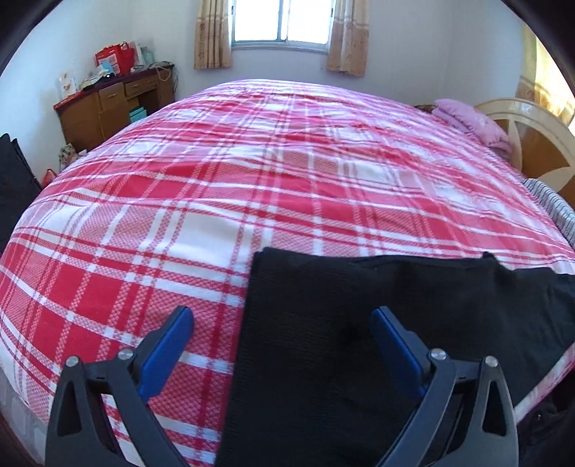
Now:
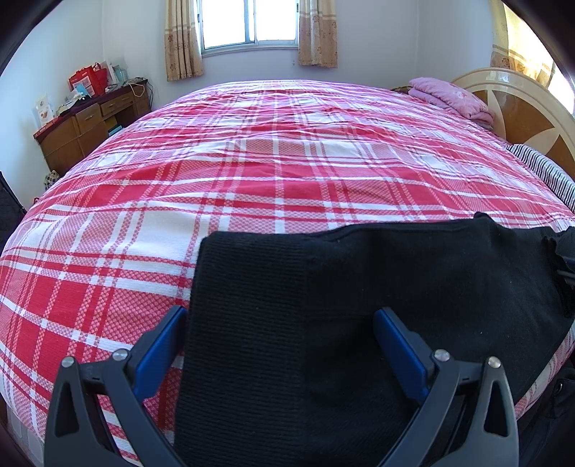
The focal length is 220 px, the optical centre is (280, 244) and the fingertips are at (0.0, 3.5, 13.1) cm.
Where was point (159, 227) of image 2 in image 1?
[202, 232]
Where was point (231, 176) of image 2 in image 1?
[270, 187]
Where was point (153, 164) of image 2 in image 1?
[189, 161]
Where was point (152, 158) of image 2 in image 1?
[187, 154]
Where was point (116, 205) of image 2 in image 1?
[153, 200]
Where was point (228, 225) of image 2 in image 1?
[271, 238]
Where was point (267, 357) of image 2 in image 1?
[311, 367]
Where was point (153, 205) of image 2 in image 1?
[195, 207]
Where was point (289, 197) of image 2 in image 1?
[325, 217]
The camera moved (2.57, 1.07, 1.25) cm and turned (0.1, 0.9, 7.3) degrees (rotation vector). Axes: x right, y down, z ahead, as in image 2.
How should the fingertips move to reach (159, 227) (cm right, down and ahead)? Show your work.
In image 1: (202, 232)
Lens distortion: too large to triangulate
Depth ≈ 13.9 cm
Right of the camera ≈ -8.5 cm
Down from the camera ≈ -1.2 cm
From the fingertips = (right, down, depth) - fingertips = (-8.5, -1.2, 13.9) - (0.0, 3.5, 13.1) = (-8.5, -4.7, 0.8) cm
Between the fingers? no
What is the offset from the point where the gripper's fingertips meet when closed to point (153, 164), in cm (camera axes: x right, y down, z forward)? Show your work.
In image 1: (189, 161)
Lens distortion: too large to triangulate
Depth ≈ 21.1 cm
Right of the camera ≈ -14.6 cm
Down from the camera ≈ -9.3 cm
From the fingertips = (right, down, depth) - fingertips = (-14.6, -9.3, 21.1) - (0.0, 3.5, 13.1) = (-14.6, -12.8, 8.0) cm
Between the fingers? no
